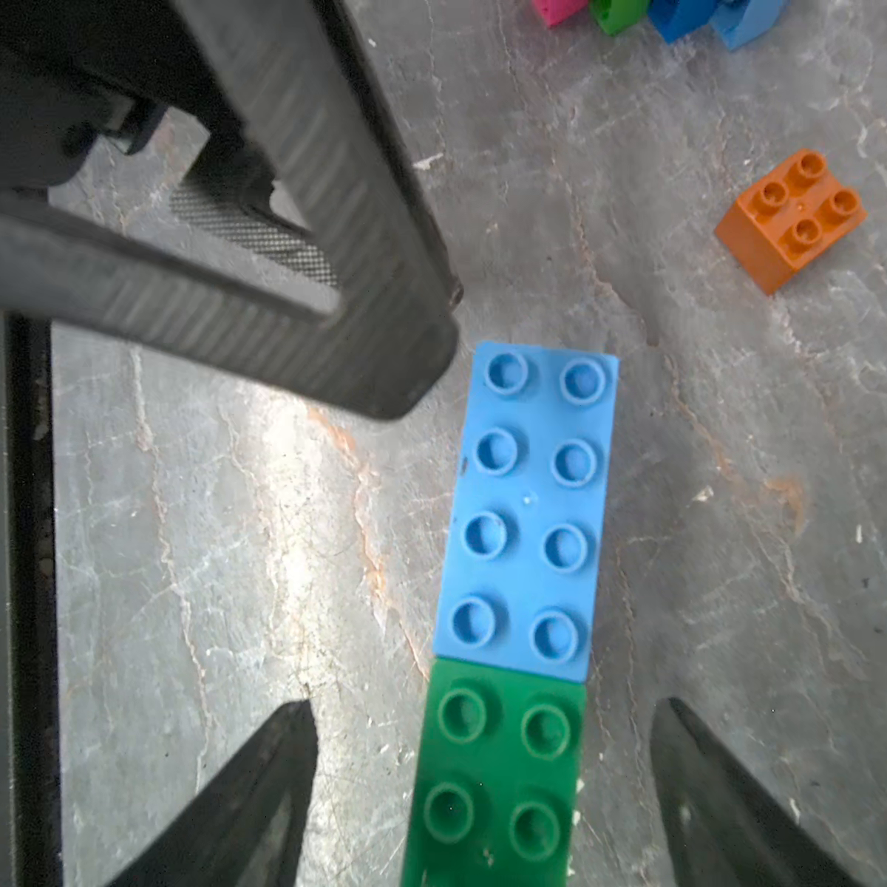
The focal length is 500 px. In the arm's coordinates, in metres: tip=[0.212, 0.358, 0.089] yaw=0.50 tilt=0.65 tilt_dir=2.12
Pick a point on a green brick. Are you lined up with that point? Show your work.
Green brick: pixel (494, 775)
Spot straight below the gripper: (483, 723)
Offset right in the picture ≈ 0.002 m
Offset up in the picture ≈ -0.008 m
Picture right, in the arm's axes = (cos(yaw), sin(yaw)) = (cos(0.50), sin(0.50)) = (0.878, 0.479)
Picture up, in the arm's axes = (-sin(yaw), cos(yaw)) = (-0.479, 0.878)
Move = offset right × picture right + offset up × picture up = 0.002 × (0.878, 0.479) + (-0.008) × (-0.479, 0.878) = (0.006, -0.006) m
New position = tip + move = (0.212, 0.358) + (0.006, -0.006) = (0.218, 0.352) m
Length of the move = √(0.006² + (-0.006)²) = 0.008 m
Lined up (within 0.02 m)? 0.008 < 0.02, so yes
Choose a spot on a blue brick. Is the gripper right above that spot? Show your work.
Blue brick: pixel (524, 508)
Spot straight below the gripper: (483, 723)
Offset right in the picture ≈ 0.008 m
Offset up in the picture ≈ 0.039 m
Picture right, in the arm's axes = (cos(yaw), sin(yaw)) = (cos(0.50), sin(0.50)) = (0.878, 0.479)
Picture up, in the arm's axes = (-sin(yaw), cos(yaw)) = (-0.479, 0.878)
Move = offset right × picture right + offset up × picture up = 0.008 × (0.878, 0.479) + 0.039 × (-0.479, 0.878) = (-0.012, 0.038) m
New position = tip + move = (0.212, 0.358) + (-0.012, 0.038) = (0.200, 0.396) m
Length of the move = √((-0.012)² + 0.038²) = 0.040 m
Lined up (within 0.02 m)? 0.040 ≥ 0.02, so no
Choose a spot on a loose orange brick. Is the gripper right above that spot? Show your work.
Loose orange brick: pixel (789, 218)
Spot straight below the gripper: (483, 723)
Offset right in the picture ≈ 0.102 m
Offset up in the picture ≈ 0.137 m
Picture right, in the arm's axes = (cos(yaw), sin(yaw)) = (cos(0.50), sin(0.50)) = (0.878, 0.479)
Picture up, in the arm's axes = (-sin(yaw), cos(yaw)) = (-0.479, 0.878)
Move = offset right × picture right + offset up × picture up = 0.102 × (0.878, 0.479) + 0.137 × (-0.479, 0.878) = (0.024, 0.169) m
New position = tip + move = (0.212, 0.358) + (0.024, 0.169) = (0.236, 0.527) m
Length of the move = √(0.024² + 0.169²) = 0.171 m
Lined up (within 0.02 m)? 0.171 ≥ 0.02, so no
